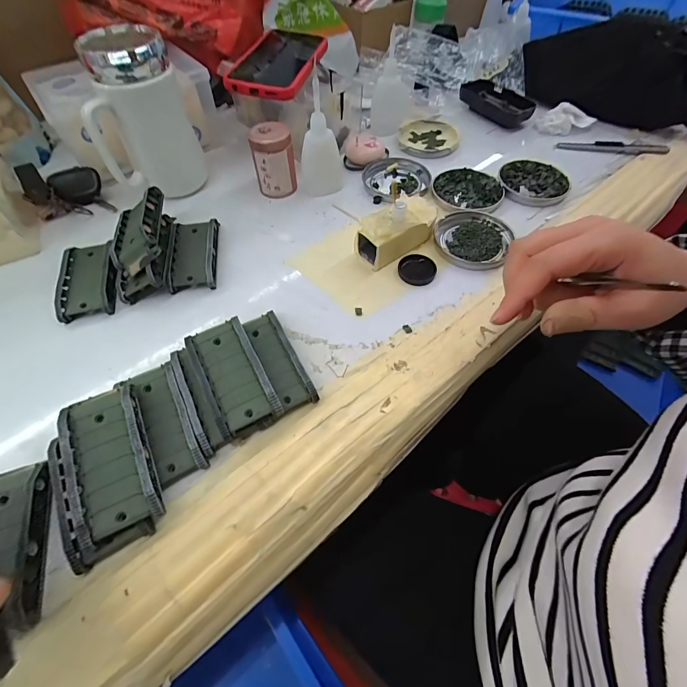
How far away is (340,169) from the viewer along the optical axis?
428 millimetres

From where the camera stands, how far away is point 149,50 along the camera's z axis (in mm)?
326

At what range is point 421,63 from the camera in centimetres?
56.5

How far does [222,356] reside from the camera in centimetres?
26.8

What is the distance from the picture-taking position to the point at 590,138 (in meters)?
0.479

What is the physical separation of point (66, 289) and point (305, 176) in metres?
0.265

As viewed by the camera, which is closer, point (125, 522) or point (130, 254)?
point (125, 522)

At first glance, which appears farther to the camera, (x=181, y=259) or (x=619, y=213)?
(x=619, y=213)

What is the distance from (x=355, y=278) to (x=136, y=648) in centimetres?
30.0

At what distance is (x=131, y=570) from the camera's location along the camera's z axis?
207 mm

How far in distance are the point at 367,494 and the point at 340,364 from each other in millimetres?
99

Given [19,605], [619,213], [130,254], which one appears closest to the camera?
[19,605]

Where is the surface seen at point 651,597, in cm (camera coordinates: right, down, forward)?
(12.5, 10.3, 14.5)

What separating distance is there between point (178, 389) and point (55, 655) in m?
0.155

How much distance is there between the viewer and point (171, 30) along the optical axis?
44.5cm

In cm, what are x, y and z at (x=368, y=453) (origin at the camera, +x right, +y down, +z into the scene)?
(1.7, 7.7, 24.8)

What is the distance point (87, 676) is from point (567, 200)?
0.552 m

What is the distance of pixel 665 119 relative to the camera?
49.7 cm

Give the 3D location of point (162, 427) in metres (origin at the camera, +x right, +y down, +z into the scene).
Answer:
(-0.127, 0.059, 0.250)

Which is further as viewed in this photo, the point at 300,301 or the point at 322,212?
the point at 322,212

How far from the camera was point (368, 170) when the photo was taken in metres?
0.436

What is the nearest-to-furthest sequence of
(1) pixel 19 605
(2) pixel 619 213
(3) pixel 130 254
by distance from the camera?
(1) pixel 19 605
(3) pixel 130 254
(2) pixel 619 213

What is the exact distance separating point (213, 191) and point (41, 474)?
13.15 inches
